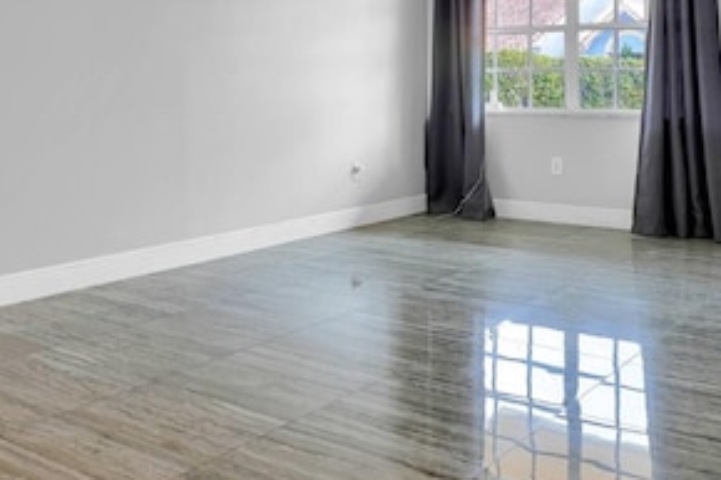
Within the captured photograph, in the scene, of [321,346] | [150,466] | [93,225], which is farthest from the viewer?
[93,225]

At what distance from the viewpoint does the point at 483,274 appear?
14.8 feet

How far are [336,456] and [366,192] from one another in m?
4.10

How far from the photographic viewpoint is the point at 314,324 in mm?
3506

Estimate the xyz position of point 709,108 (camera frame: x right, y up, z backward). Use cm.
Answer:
(225, 87, -555)

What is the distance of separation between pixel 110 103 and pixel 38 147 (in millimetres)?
466

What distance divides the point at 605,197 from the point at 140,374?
419cm

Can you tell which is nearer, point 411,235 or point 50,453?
point 50,453

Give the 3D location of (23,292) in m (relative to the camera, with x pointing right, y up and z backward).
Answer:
(-1.53, -0.23, -3.83)

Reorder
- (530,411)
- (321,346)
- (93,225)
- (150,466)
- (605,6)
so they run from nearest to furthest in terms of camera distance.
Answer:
(150,466), (530,411), (321,346), (93,225), (605,6)

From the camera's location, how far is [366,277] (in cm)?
443

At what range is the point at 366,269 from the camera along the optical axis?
4.61 metres

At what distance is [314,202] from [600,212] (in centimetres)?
208

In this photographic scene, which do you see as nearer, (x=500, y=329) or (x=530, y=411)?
(x=530, y=411)

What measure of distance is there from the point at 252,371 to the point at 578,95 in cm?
412

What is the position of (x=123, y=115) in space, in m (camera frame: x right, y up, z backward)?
(-1.21, 0.63, -4.21)

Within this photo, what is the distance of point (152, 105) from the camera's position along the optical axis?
4370 mm

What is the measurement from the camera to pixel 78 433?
93.1 inches

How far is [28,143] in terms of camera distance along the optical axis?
3.78 metres

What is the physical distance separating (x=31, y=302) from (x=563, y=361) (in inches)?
91.2

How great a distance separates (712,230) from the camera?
18.5 feet

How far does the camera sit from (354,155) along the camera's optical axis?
6.05m
